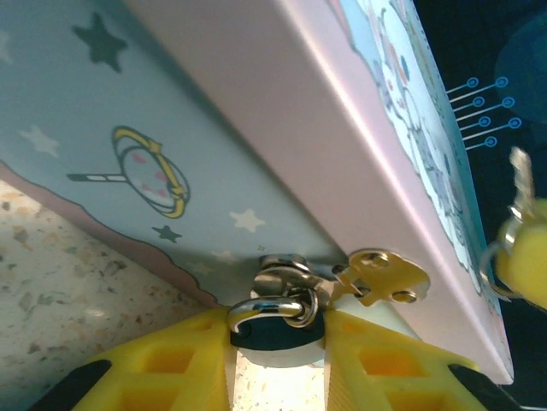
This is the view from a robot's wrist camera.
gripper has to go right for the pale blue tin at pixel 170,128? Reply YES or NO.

NO

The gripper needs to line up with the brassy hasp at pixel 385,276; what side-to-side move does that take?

My estimate is 2.2 cm right.

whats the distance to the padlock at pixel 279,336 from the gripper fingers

Something like 1.4 cm.

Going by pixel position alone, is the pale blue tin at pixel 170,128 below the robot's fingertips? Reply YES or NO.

NO.

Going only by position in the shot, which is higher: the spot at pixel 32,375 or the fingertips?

In the shot, the fingertips appear higher than the spot at pixel 32,375.

